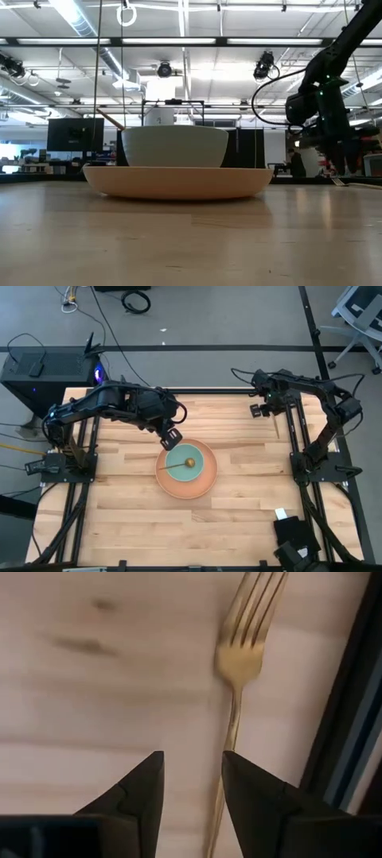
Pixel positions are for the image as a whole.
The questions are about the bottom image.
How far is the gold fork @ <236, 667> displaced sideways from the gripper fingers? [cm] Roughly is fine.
2 cm to the right
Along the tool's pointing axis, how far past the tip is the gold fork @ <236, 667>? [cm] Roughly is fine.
4 cm
